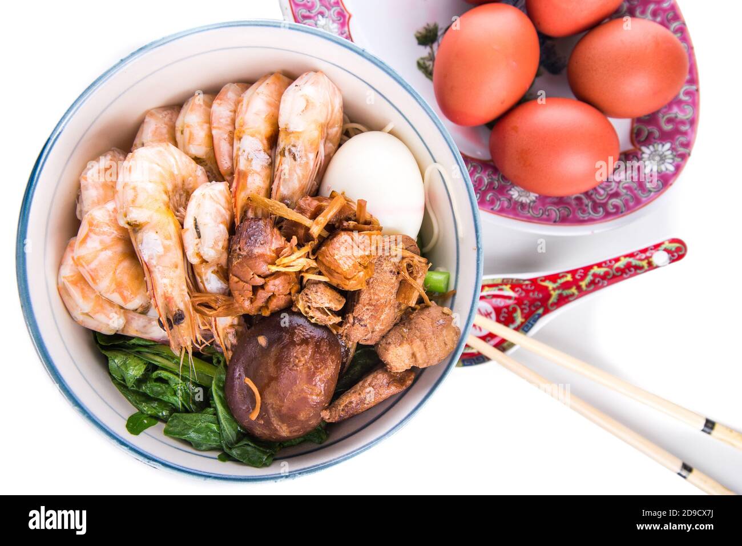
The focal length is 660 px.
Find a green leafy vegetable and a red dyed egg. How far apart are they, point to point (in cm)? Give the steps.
Green leafy vegetable: at (186, 400), depth ≈ 28.1 cm
Red dyed egg: at (555, 147), depth ≈ 30.4 cm
Gap across the image ≈ 19.8 cm
Depth gap = 30.4 − 28.1 = 2.3 cm
Distance = √(gap across the image² + depth gap²) = √(19.8² + 2.3²) = 19.9 cm
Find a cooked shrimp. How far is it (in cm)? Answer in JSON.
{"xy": [160, 230], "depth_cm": 25.0}
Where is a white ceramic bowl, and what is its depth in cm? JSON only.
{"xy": [120, 125], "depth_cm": 27.7}
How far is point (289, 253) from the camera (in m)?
0.253
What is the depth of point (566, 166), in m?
0.305
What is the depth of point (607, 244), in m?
0.345
